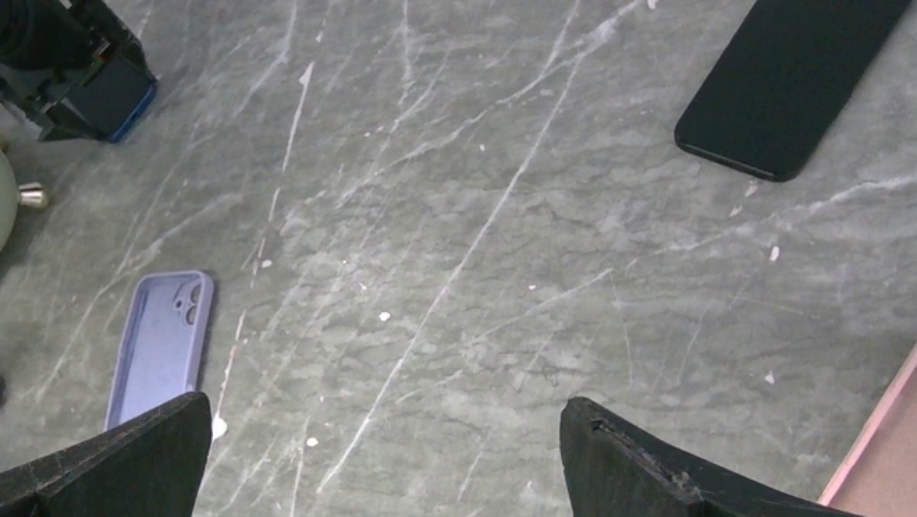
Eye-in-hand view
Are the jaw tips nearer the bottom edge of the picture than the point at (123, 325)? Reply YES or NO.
YES

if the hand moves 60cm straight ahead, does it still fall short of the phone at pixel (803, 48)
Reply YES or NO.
NO

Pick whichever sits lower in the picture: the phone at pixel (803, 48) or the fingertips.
the fingertips

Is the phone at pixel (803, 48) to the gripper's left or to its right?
right

